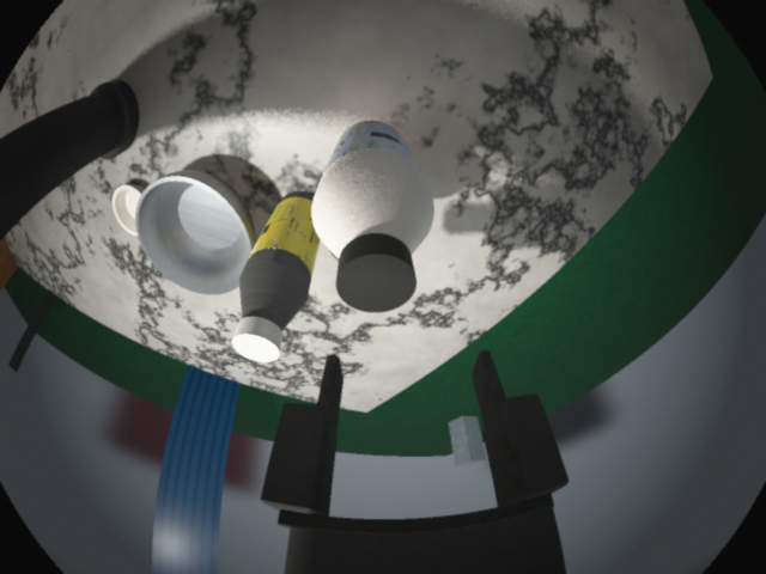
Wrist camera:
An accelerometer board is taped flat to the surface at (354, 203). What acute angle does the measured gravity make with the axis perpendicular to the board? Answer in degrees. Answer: 61 degrees
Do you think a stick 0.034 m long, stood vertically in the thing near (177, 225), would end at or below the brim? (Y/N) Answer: Y
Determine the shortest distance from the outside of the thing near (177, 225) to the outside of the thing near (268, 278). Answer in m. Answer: 0.011 m
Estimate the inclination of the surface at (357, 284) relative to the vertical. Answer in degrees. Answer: 90 degrees
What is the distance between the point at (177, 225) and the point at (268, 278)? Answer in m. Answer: 0.195 m
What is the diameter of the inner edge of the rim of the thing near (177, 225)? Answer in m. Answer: 0.133 m
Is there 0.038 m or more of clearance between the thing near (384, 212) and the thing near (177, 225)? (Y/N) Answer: Y
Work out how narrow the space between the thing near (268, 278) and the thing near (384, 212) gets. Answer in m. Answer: 0.035 m
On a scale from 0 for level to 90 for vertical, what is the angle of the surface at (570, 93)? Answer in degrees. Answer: 0 degrees
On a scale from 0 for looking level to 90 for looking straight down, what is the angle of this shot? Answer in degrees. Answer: 46 degrees
